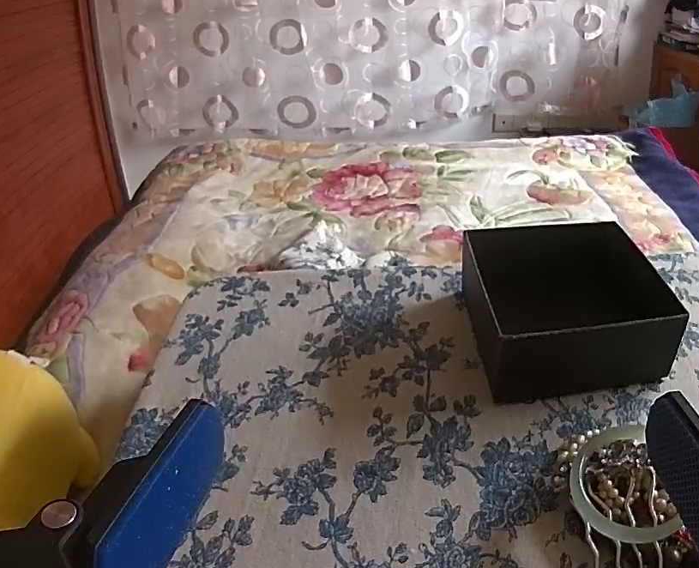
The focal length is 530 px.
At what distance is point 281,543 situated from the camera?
256mm

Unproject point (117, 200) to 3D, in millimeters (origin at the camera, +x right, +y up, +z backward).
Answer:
(-644, 217, -1342)

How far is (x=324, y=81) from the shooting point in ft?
6.824

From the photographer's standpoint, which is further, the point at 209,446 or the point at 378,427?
the point at 378,427

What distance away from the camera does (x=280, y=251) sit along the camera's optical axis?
105.7 cm

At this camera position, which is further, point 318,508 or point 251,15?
point 251,15

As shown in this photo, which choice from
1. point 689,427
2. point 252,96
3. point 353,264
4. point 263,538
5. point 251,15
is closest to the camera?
point 689,427

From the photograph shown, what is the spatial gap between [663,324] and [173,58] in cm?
220.8

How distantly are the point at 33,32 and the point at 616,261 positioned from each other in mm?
1145

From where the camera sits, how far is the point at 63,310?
822 mm

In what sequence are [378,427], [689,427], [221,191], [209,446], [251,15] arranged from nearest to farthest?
[689,427] → [209,446] → [378,427] → [221,191] → [251,15]

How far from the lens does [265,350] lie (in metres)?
0.389

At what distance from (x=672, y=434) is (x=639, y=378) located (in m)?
0.258

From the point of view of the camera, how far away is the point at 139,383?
70.4 cm

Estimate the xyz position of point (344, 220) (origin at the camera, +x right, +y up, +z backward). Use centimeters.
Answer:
(-1.2, 13.8, -115.6)

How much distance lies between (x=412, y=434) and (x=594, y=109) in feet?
7.234

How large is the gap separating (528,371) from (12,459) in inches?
20.17

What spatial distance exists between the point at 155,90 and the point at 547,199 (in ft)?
5.688

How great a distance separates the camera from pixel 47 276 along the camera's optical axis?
3.262 ft

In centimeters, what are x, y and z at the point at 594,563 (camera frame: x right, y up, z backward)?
(11.5, -14.1, -21.4)

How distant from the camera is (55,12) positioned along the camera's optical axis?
944 mm

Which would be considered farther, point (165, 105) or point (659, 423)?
point (165, 105)

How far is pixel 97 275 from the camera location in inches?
35.17
